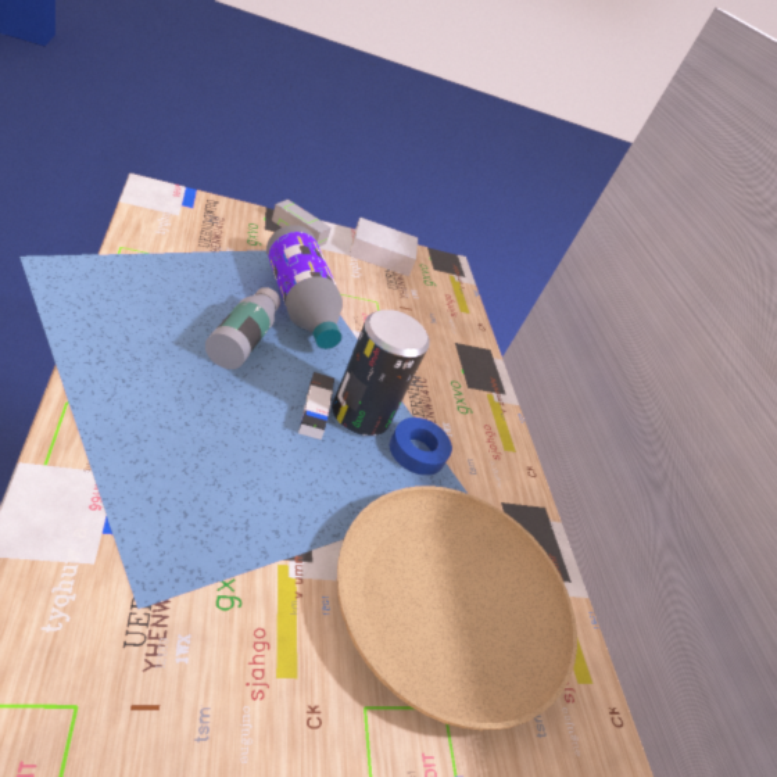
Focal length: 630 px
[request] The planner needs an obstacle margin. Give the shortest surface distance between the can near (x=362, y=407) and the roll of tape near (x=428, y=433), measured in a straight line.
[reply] 0.7 cm
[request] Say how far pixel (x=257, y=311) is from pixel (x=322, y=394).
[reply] 11.7 cm
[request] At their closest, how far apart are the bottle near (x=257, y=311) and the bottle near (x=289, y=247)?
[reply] 0.6 cm
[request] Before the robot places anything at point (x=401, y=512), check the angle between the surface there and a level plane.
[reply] 29°
